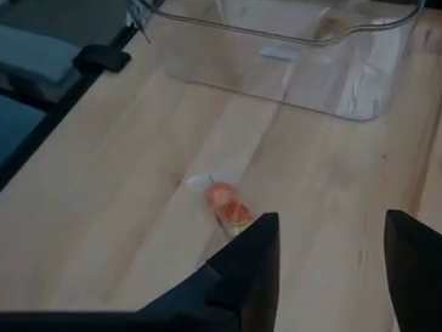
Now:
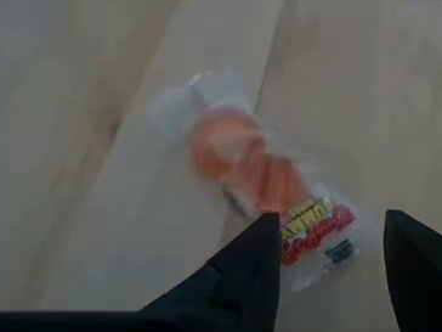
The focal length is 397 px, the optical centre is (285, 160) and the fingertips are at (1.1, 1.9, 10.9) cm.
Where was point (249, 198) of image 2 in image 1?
[226, 221]
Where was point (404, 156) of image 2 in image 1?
[299, 213]
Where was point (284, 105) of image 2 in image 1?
[251, 182]
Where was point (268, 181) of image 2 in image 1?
[233, 217]
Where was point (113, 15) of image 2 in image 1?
[184, 125]
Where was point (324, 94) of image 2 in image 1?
[273, 178]
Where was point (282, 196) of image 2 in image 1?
[239, 222]
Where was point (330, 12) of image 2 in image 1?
[291, 132]
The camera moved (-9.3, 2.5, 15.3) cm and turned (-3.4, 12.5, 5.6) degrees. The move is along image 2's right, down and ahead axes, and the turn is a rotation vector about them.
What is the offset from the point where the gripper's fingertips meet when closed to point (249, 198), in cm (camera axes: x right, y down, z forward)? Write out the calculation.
Same point in image 1: (226, 221)
Lens distortion: small
Without the rotation = (226, 221) rotated by (3.4, -12.5, -5.6) degrees = (140, 210)
Shift in x = 140 − 249 = -109 px
Pixels from centre = 140 − 285 = -145 px
Depth = (focal length × move right − pixels from centre × move ahead) ÷ shift = (397 × (-9.3) − (-145) × 15.3) ÷ (-109) = (-3692.1 − (-2218.5)) ÷ (-109) = -1473.6 ÷ (-109) = 13.5 cm
Right of the camera = (x − centre x) × depth ÷ focal length = (249 − 285) × 13.5 ÷ 397 = -1.2 cm
Down from the camera = (y − centre y) × depth ÷ focal length = (198 − 160) × 13.5 ÷ 397 = 1.3 cm
Offset = (right, down, depth) − fingertips = (-1.2, 1.3, 13.5) − (1.1, 1.9, 10.9) = (-2.3, -0.6, 2.6) cm
Between the fingers? no
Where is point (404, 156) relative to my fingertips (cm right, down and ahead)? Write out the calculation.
Same point in image 1: (299, 213)
Lens distortion: small
Without the rotation = (299, 213) rotated by (3.4, -12.5, -5.6) degrees = (216, 192)
Shift in x = 216 − 404 = -188 px
Pixels from centre = 216 − 285 = -69 px
Depth = (focal length × move right − pixels from centre × move ahead) ÷ shift = (397 × (-9.3) − (-69) × 15.3) ÷ (-188) = (-3692.1 − (-1055.7)) ÷ (-188) = -2636.4 ÷ (-188) = 14.0 cm
Right of the camera = (x − centre x) × depth ÷ focal length = (404 − 285) × 14.0 ÷ 397 = 4.2 cm
Down from the camera = (y − centre y) × depth ÷ focal length = (156 − 160) × 14.0 ÷ 397 = -0.1 cm
Offset = (right, down, depth) − fingertips = (4.2, -0.1, 14.0) − (1.1, 1.9, 10.9) = (3.1, -2.0, 3.1) cm
Between the fingers? no
